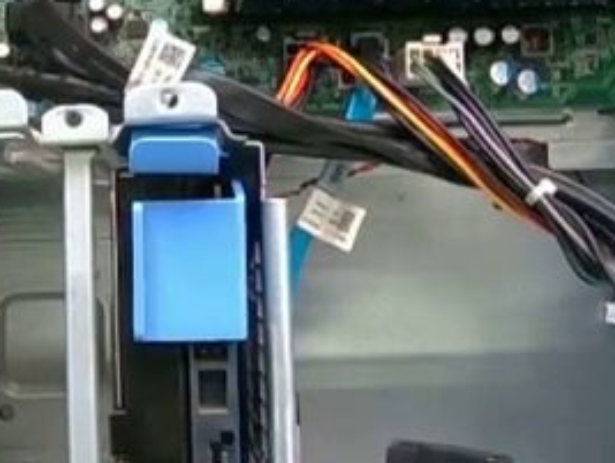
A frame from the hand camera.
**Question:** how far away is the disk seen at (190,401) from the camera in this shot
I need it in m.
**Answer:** 0.170

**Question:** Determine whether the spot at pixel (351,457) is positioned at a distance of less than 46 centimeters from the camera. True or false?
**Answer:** True.

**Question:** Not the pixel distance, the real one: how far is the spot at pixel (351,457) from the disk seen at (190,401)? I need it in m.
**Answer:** 0.170

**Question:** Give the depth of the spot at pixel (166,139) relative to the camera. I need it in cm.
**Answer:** 16.4

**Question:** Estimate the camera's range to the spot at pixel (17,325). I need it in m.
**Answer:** 0.311

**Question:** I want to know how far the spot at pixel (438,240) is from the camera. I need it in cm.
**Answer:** 33.5

